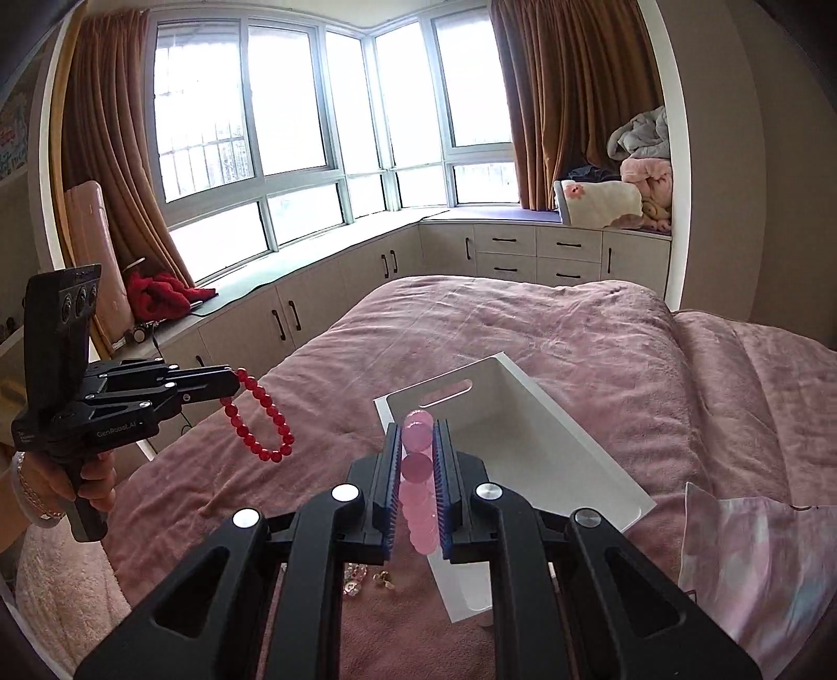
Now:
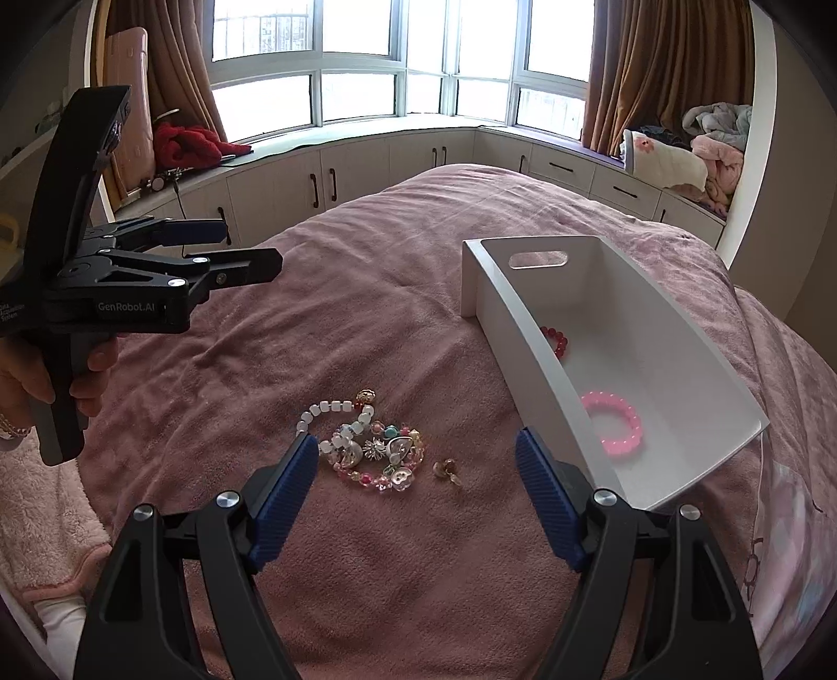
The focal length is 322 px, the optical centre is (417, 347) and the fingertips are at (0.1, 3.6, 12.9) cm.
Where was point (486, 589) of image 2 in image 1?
[415, 658]
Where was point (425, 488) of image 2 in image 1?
[369, 592]
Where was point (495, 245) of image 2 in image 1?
[398, 399]
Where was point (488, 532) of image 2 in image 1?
[416, 619]
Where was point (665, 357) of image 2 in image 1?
[561, 456]
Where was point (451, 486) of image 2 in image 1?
[387, 590]
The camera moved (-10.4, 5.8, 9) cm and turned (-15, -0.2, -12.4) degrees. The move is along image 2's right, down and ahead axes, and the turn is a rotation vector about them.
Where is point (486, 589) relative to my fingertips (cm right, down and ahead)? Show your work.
In image 1: (415, 658)
Lens distortion: too large to triangulate
Depth by eye ~ 17.1 cm
Right of the camera ~ 4.7 cm
Down from the camera ~ 16.6 cm
From the fingertips = (right, down, depth) - fingertips = (4.7, 16.6, 17.1) - (0.1, 3.6, 12.9) = (4.6, 13.0, 4.2) cm
Would the fingertips close on that exact spot? no
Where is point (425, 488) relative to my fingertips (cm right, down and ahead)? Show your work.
In image 1: (369, 592)
Lens distortion: too large to triangulate
Depth by eye ~ 23.4 cm
Right of the camera ~ 0.6 cm
Down from the camera ~ 10.9 cm
From the fingertips = (right, down, depth) - fingertips = (0.6, 10.9, 23.4) - (0.1, 3.6, 12.9) = (0.5, 7.3, 10.5) cm
Would the fingertips close on that exact spot? no
